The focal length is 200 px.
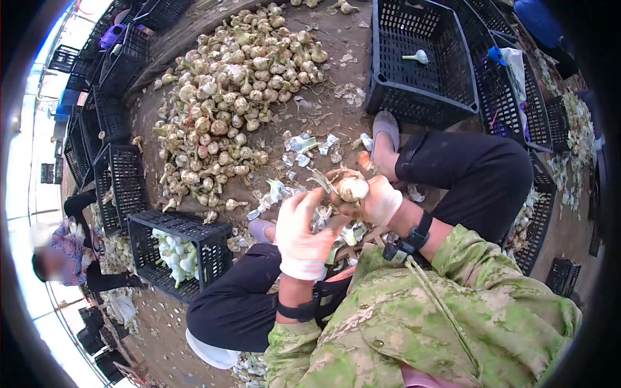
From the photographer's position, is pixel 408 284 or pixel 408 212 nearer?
pixel 408 284

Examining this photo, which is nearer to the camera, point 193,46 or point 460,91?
point 460,91

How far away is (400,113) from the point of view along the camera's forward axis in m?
0.555

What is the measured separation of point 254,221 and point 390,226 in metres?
0.515

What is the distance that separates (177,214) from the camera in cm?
74.7

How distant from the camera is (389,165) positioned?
19.60 inches

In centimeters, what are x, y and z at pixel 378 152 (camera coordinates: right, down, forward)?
(20.1, -12.2, 53.1)

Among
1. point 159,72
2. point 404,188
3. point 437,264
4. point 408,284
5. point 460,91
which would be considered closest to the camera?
point 408,284

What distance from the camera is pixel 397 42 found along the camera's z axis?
21.11 inches

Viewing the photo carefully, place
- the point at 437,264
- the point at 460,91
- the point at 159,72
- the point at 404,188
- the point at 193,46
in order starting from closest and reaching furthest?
the point at 437,264
the point at 460,91
the point at 404,188
the point at 193,46
the point at 159,72

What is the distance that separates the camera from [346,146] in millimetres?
635

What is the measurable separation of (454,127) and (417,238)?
50.5 centimetres

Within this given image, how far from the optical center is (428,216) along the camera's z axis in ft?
0.944

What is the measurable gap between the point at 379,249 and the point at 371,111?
40.8 centimetres

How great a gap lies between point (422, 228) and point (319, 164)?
42.8 centimetres

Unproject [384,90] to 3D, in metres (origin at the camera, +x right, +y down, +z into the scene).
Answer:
(0.191, -0.259, 0.419)

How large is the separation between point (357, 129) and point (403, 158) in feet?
0.788

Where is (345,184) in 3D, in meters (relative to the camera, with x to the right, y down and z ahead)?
(0.057, -0.015, 0.296)

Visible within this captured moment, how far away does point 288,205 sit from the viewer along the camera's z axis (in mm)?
287

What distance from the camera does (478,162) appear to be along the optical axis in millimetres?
242

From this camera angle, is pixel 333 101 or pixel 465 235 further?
pixel 333 101

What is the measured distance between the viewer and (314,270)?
274 mm

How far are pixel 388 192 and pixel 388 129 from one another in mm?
335
